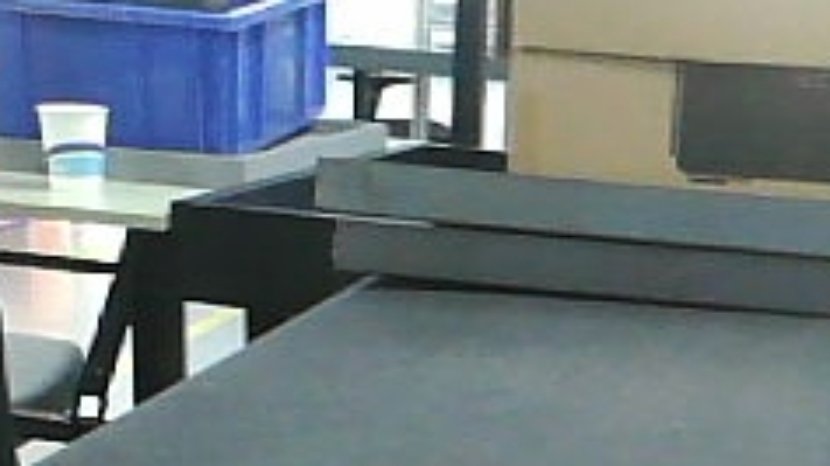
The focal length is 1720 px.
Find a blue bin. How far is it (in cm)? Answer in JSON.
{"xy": [229, 78], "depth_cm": 185.3}
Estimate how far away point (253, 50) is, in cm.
192.2
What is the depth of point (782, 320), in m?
1.146
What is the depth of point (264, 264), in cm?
160.9
